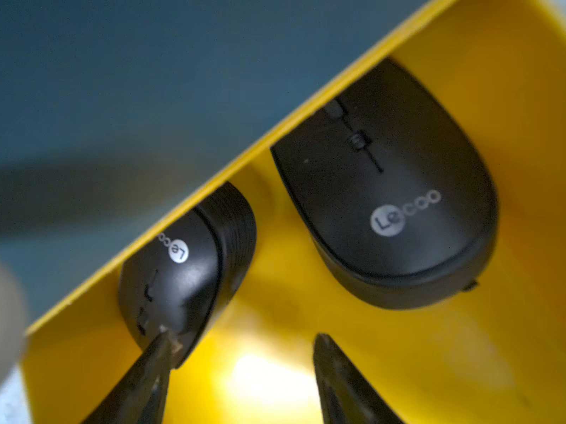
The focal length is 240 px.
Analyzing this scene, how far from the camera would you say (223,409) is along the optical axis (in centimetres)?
14.1

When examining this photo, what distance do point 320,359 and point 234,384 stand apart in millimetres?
82

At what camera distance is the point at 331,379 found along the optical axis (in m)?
0.080

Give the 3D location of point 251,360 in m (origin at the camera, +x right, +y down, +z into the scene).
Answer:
(-0.020, 0.083, 0.140)

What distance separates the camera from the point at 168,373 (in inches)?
3.32

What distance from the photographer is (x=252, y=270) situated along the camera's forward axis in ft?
0.466

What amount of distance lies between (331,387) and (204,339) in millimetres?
96

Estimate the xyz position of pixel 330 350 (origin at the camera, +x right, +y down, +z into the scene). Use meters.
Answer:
(0.016, 0.044, 0.084)

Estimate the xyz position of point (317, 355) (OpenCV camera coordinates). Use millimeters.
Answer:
(12, 52, 94)

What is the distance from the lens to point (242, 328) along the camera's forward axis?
0.142m

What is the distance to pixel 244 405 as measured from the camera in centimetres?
14.0

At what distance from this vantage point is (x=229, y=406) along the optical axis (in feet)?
0.463

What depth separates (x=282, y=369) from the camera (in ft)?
0.449

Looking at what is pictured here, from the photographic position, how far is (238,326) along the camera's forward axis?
0.142 metres

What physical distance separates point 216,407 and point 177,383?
2.8 cm
